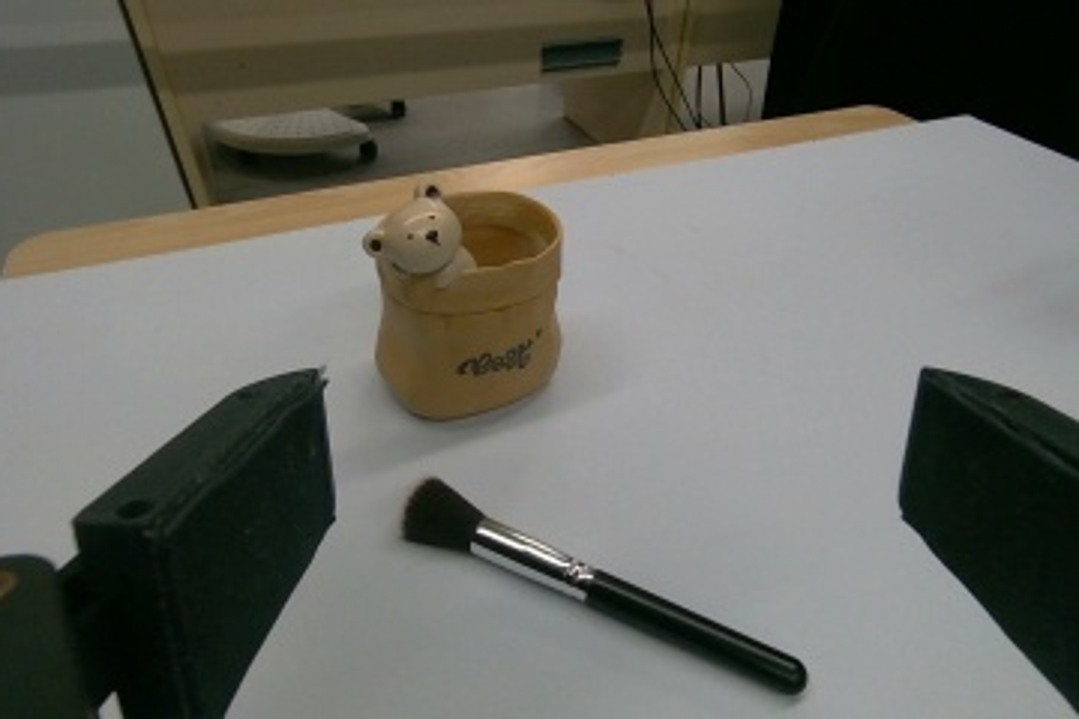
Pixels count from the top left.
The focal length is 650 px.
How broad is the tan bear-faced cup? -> Something like 0.069 m.
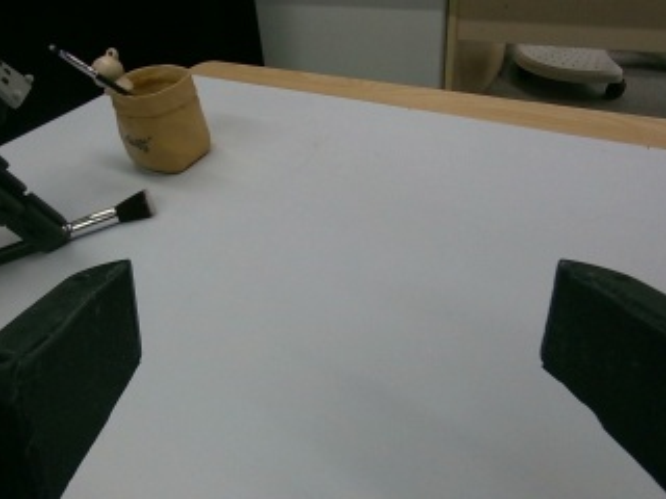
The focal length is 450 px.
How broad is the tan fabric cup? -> Something like 0.077 m.
